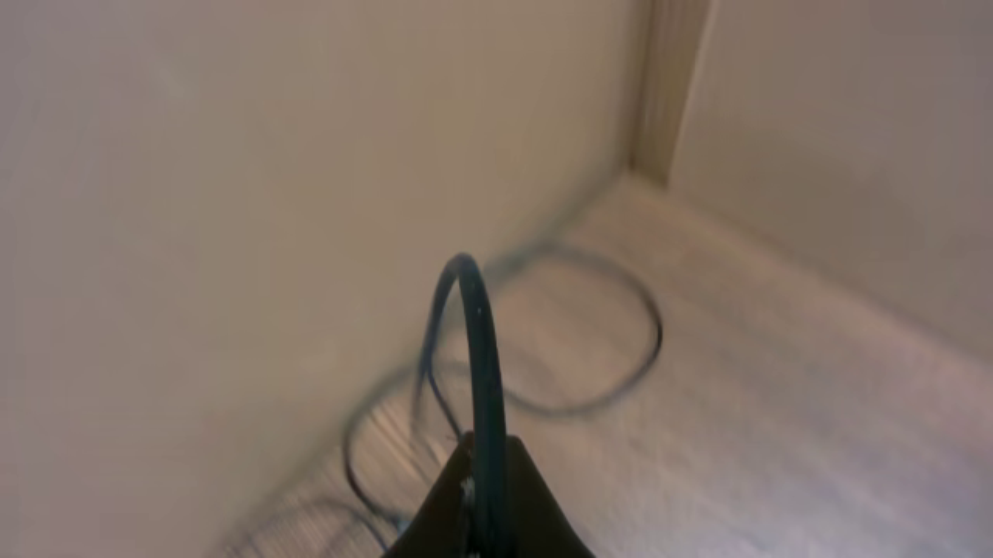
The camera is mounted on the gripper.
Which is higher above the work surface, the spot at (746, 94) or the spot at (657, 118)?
the spot at (746, 94)
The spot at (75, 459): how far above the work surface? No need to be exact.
20cm
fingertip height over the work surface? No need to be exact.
38cm
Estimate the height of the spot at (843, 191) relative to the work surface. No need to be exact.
12cm
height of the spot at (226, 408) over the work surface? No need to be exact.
14cm
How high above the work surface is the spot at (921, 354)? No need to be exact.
0cm
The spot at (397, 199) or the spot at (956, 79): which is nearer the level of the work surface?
the spot at (397, 199)
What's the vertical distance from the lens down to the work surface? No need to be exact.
47cm
